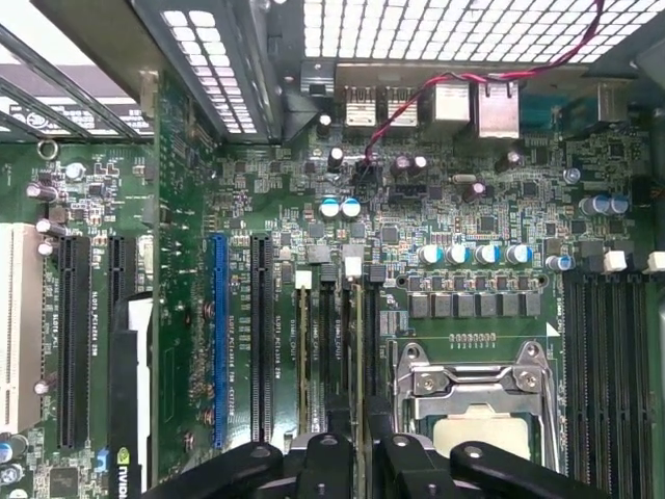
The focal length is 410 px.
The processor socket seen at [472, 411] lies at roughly 7.2 inches from the camera.
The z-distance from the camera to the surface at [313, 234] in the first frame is 7.4 inches.
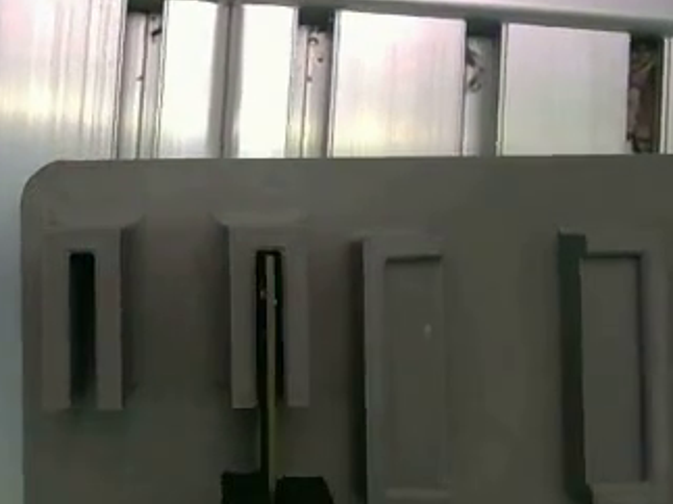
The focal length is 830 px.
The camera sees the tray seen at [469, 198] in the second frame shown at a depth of 7.5 inches.
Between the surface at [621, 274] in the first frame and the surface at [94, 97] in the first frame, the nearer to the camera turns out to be the surface at [94, 97] in the first frame.
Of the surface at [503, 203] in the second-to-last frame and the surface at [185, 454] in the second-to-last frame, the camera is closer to the surface at [185, 454] in the second-to-last frame.
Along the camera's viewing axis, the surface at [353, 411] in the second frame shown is 7.3 inches out.
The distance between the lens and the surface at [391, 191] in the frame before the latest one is 7.3 inches.
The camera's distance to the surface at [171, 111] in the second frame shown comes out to 7.3 inches.
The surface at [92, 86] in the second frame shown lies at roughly 7.2 inches from the camera.
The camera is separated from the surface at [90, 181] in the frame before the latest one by 7.3 inches.
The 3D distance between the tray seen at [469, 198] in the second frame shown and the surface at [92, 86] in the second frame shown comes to 3.5 inches.
